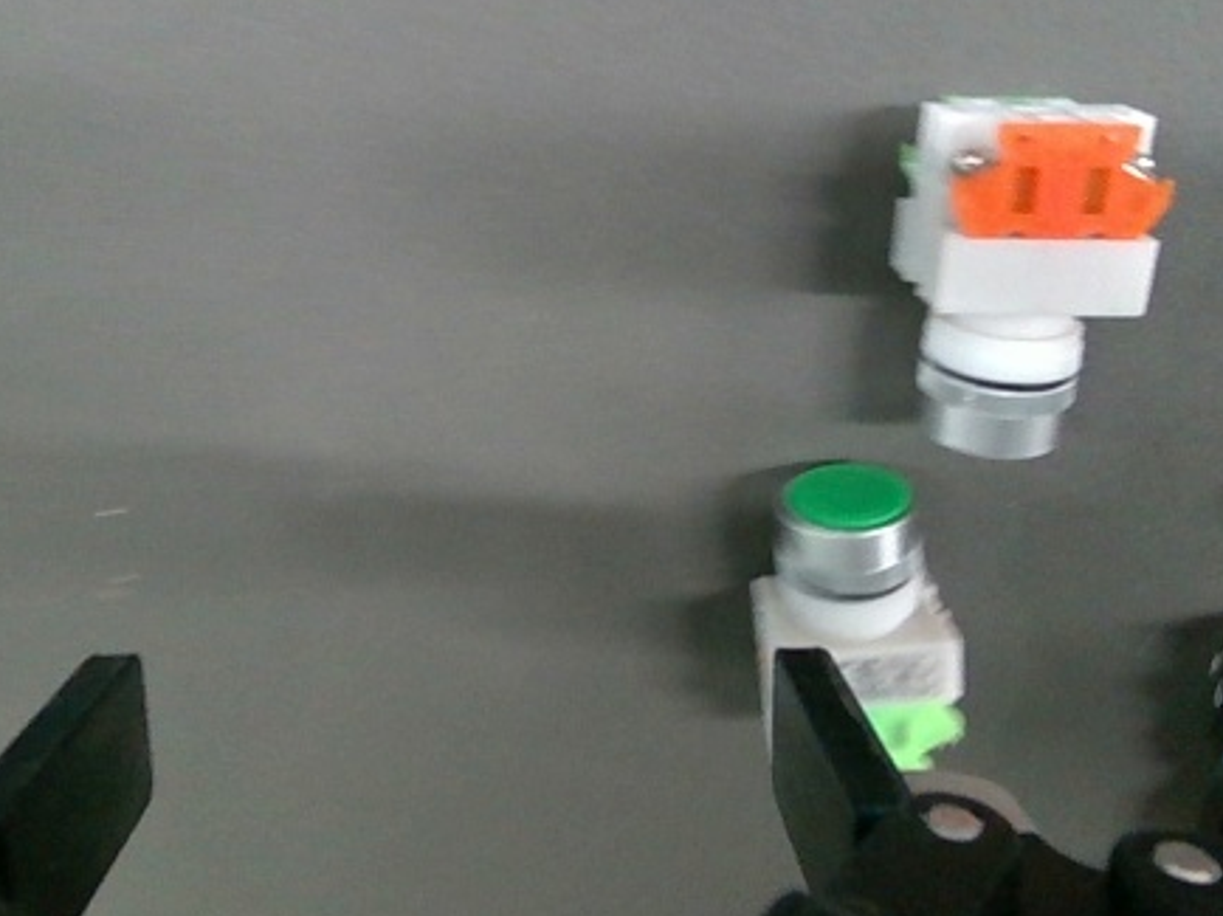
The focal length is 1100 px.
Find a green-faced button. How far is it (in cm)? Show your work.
Position in the image: (846, 497)
Opposite edges: (781, 497), (911, 497)
Apparent span = 911 - 781 = 130 px
Physical span ~ 2.6 cm
Depth = focal length * physical span / apparent span = 1100 * 2.6 / 130 = 22.0 cm
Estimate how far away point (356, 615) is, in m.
0.25
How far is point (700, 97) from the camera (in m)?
0.21
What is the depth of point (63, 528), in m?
0.25
